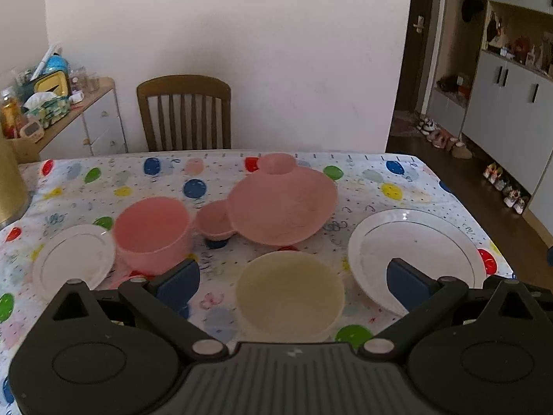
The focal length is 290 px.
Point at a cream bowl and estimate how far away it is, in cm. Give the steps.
Position in the image: (289, 294)
Edge pixels: (235, 296), (345, 296)
Size in pixels = 345 - 235 = 110 px
Actual size ~ 11.1 cm
Depth = focal length * actual size / size in pixels = 290 * 11.1 / 110 = 29.3 cm
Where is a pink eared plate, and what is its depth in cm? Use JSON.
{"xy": [281, 200], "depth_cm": 49.1}
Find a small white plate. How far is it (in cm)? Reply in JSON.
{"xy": [75, 257], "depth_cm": 34.6}
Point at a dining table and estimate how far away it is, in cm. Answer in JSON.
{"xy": [375, 181], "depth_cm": 55.5}
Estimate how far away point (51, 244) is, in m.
0.35
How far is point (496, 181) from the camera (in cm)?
194.6
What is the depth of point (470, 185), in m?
1.98
